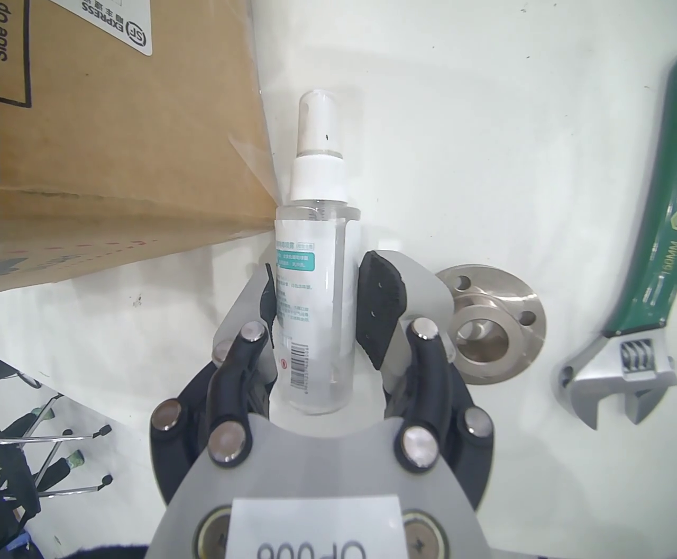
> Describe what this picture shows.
A two-fingered gripper is positioned around a clear bottle on a white surface, with a cardboard box, a round metal part and a green-handled wrench nearby.
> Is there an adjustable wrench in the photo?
Yes, there is an adjustable wrench on the right side.
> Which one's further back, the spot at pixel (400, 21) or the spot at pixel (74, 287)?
the spot at pixel (74, 287)
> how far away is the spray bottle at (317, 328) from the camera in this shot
0.106 m
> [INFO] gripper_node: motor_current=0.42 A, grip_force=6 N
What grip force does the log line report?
The log line reports a grip force of 6 N.
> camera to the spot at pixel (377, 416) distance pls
0.143 m
